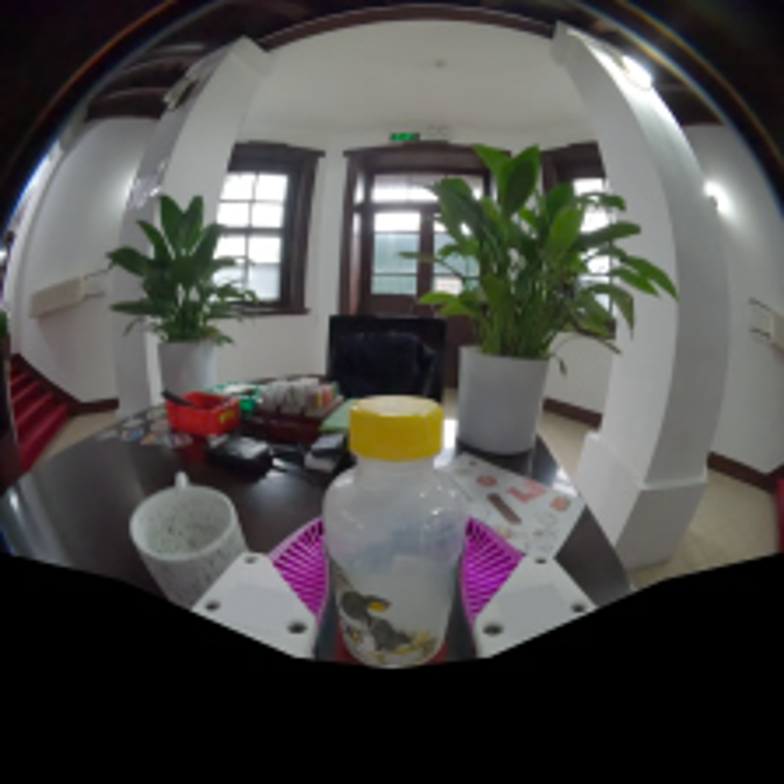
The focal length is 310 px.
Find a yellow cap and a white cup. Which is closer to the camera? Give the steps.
Yellow cap: pixel (397, 428), depth ≈ 9.8 cm
White cup: pixel (187, 533), depth ≈ 19.8 cm
Compare the depths: 9.8 < 19.8
Answer: yellow cap
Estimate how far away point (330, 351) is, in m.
1.124
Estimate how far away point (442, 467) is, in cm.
43.2
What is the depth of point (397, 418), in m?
0.097
